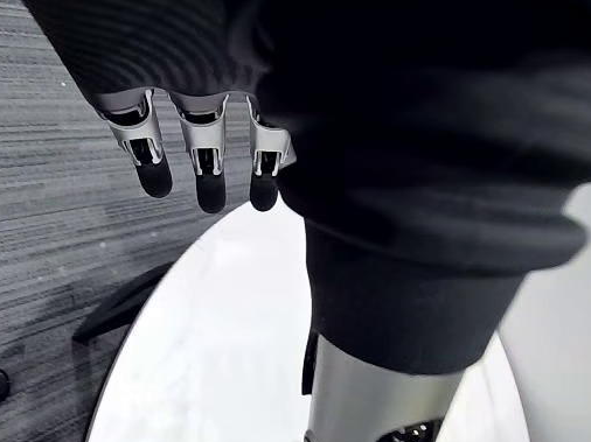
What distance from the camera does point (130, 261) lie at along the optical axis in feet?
2.17

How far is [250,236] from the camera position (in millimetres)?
367

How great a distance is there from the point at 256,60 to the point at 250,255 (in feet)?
1.00

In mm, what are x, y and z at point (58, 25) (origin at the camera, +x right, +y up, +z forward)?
(-46, 38, 70)

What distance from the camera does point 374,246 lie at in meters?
0.06

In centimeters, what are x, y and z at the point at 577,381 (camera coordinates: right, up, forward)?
(51.9, -29.8, 65.1)

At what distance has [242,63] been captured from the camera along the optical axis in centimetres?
7.1

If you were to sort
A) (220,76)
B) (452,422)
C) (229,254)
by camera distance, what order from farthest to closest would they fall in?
1. (452,422)
2. (229,254)
3. (220,76)

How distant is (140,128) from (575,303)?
2.499ft

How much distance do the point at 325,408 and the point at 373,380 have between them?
0.046 feet

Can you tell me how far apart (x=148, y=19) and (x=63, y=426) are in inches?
26.71

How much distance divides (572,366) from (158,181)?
80.0cm

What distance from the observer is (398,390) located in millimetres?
61

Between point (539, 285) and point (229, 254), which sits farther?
point (539, 285)

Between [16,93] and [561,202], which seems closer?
[561,202]

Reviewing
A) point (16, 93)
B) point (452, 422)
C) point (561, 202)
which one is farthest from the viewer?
point (16, 93)

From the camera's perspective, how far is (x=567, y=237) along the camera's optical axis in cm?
6.3

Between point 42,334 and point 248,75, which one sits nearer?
point 248,75

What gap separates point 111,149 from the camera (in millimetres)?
709

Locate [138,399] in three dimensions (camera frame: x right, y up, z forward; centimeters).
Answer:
(-12.0, -13.6, 25.4)

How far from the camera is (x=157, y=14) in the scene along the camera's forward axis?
64 millimetres

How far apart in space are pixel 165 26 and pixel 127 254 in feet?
2.22

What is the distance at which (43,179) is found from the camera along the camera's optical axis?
24.30 inches
